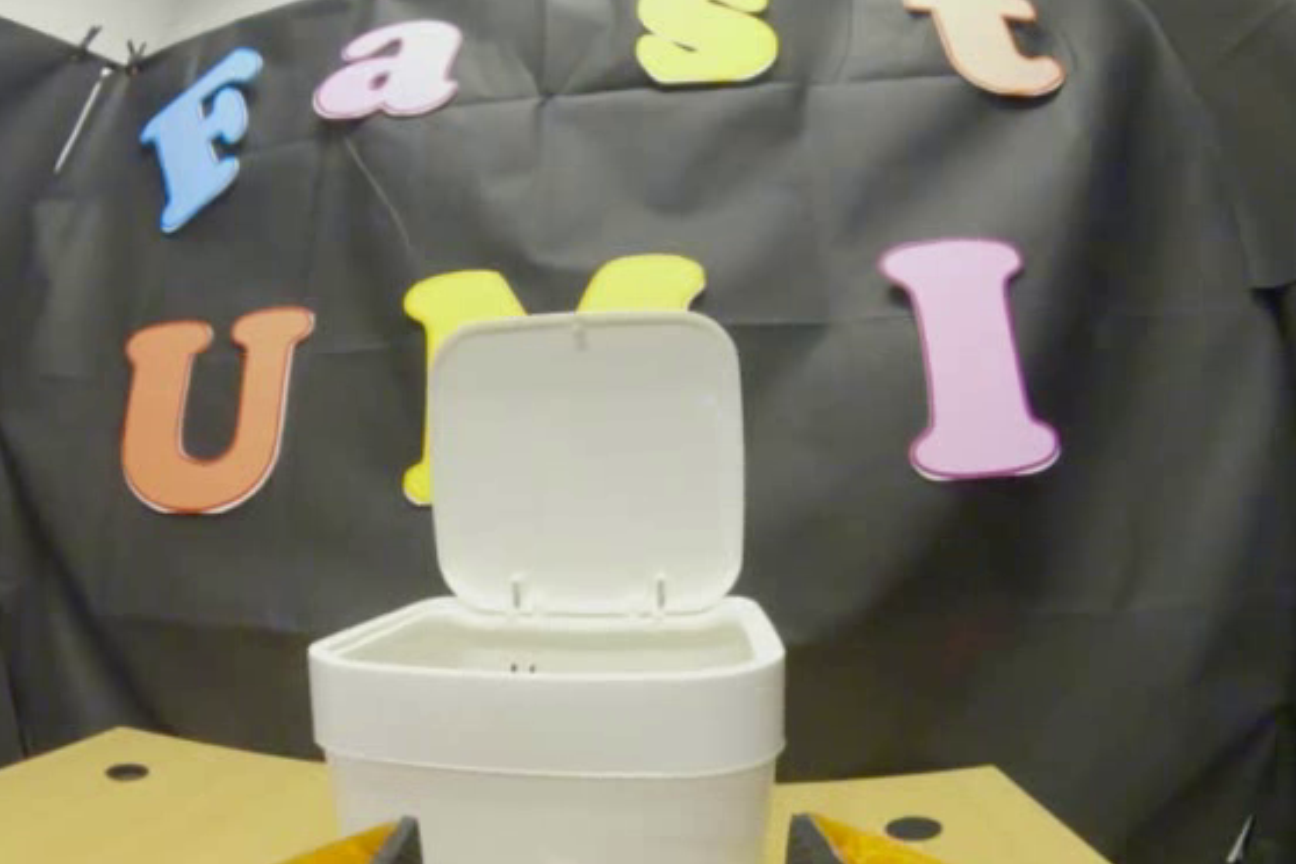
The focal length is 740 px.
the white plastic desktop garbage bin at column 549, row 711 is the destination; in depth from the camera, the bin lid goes closer
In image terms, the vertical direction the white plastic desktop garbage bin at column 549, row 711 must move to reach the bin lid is up.
